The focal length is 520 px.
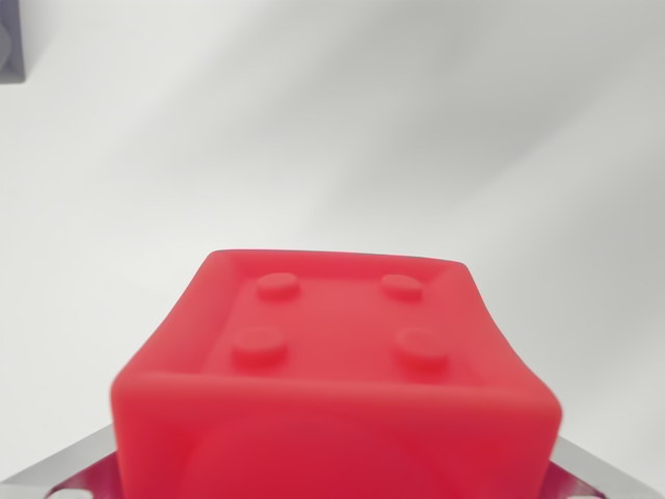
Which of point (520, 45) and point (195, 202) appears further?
point (195, 202)

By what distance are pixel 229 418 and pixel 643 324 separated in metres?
0.281

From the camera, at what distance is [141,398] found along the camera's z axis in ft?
0.213

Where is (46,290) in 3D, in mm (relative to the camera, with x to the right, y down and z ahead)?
(-154, 21, 277)

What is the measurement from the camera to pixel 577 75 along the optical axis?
0.244 m

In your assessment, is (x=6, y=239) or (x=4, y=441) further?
(x=4, y=441)

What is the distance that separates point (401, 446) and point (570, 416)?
0.272 metres

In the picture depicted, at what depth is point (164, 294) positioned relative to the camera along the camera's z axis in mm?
278

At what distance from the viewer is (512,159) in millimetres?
256

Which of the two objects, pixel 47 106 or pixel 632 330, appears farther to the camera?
pixel 632 330

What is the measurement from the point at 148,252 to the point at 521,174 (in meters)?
0.191

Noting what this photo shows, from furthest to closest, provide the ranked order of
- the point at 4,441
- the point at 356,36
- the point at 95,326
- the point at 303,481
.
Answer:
the point at 4,441 > the point at 95,326 > the point at 356,36 > the point at 303,481

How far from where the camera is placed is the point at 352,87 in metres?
0.246

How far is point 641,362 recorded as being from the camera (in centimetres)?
29.1

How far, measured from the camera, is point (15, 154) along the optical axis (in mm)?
255

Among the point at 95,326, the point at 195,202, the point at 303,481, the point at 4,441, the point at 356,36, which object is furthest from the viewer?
the point at 4,441

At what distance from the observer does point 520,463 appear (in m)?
0.070

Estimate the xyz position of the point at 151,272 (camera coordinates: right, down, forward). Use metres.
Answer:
(-0.098, 0.011, 0.274)

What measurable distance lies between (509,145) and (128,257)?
19.9cm

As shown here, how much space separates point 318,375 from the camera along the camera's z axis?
68 millimetres

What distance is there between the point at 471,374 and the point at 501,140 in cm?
20.4

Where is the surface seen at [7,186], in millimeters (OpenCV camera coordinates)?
(-163, -32, 260)

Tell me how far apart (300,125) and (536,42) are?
114mm
